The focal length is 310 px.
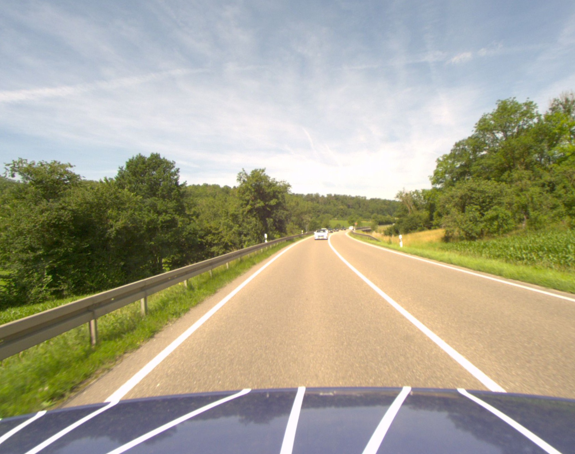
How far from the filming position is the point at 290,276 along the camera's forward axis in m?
10.9

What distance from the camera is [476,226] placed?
30451mm

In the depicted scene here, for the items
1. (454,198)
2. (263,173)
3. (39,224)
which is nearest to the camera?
(39,224)

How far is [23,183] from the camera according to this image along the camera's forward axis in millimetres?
21589

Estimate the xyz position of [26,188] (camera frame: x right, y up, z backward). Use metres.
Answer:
(-16.66, 2.45, -20.90)

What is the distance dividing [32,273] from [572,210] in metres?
44.5

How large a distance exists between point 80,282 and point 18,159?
8927mm

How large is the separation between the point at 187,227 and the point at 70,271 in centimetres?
3425

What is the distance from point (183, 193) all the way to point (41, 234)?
123 feet

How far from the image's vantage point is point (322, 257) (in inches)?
674

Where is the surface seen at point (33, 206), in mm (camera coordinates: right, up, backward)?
(-15458, 1220, -19871)

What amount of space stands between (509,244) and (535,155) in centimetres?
3300

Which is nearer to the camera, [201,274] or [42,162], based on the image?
[201,274]

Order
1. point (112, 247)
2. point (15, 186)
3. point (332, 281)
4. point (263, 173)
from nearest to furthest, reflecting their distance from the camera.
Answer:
point (332, 281)
point (15, 186)
point (112, 247)
point (263, 173)

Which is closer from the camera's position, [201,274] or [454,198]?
[201,274]

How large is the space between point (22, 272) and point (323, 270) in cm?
1982

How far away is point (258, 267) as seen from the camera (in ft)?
45.5

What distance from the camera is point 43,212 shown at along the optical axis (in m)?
20.5

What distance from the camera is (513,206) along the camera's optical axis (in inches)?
1324

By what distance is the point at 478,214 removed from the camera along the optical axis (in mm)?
31292

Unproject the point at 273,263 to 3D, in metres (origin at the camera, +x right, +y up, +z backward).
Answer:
(-0.61, -1.80, -15.45)

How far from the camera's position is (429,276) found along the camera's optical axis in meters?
10.1

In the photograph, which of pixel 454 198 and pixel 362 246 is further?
pixel 454 198
